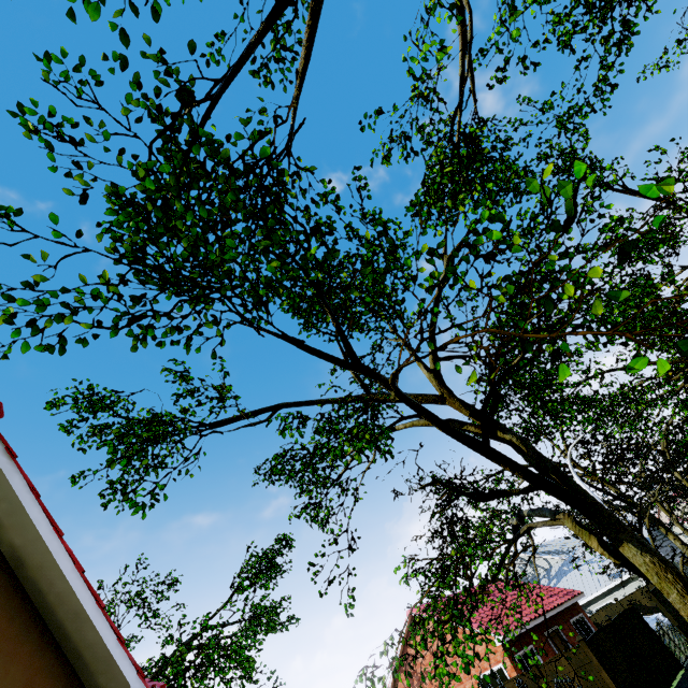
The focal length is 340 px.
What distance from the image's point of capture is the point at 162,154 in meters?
3.99

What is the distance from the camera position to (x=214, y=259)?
15.1 feet

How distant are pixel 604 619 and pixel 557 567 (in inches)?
955

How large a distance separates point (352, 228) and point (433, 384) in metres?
4.66

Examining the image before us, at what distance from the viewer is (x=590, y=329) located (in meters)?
6.63

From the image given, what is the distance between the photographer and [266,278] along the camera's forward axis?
125 inches

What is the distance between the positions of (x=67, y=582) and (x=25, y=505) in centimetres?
72

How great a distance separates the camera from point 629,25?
9188mm

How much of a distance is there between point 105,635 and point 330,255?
383 cm

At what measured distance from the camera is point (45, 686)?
2615 mm

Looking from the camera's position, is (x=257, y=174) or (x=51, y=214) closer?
(x=51, y=214)

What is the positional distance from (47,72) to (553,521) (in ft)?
36.3

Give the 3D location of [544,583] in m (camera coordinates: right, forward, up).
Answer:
(20.22, 34.69, -24.12)

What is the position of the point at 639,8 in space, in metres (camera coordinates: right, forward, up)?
(7.53, 8.77, 8.57)

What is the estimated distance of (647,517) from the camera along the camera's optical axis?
15.6 metres

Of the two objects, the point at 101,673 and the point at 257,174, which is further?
the point at 257,174

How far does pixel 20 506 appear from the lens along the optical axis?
2.71 meters

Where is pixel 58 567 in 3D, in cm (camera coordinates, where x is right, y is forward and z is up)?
(-232, 279, -181)

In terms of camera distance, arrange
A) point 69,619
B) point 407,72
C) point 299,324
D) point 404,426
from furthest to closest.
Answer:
1. point 404,426
2. point 299,324
3. point 407,72
4. point 69,619

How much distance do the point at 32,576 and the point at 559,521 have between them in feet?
28.4

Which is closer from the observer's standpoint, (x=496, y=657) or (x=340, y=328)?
(x=340, y=328)

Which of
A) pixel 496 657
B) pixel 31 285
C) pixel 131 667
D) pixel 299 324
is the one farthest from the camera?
pixel 496 657

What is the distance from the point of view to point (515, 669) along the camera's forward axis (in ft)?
56.5
